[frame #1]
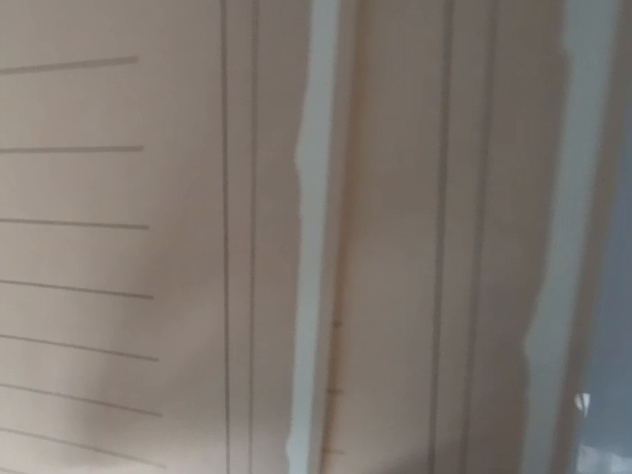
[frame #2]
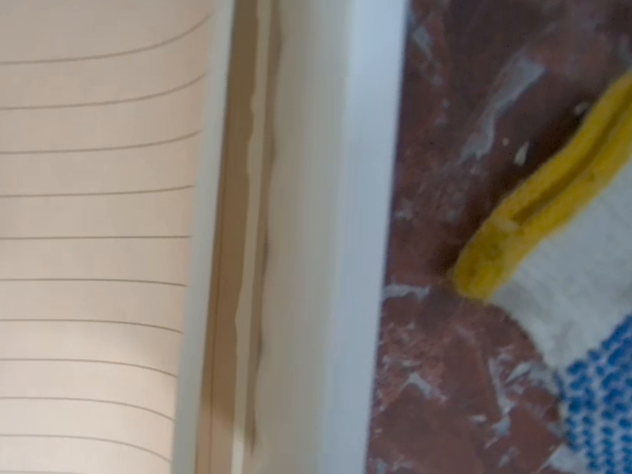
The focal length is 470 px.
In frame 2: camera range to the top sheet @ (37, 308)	5 in.
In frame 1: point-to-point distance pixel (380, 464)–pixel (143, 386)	2 in.
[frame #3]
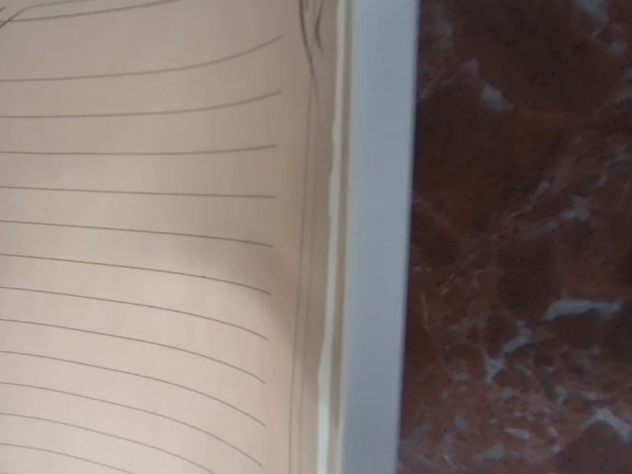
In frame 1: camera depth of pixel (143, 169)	3 in.
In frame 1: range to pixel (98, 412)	3 in.
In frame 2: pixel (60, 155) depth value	5 in.
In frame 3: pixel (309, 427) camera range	5 in.
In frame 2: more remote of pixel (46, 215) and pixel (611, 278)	Pixel (611, 278).
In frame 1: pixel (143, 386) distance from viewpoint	3 in.
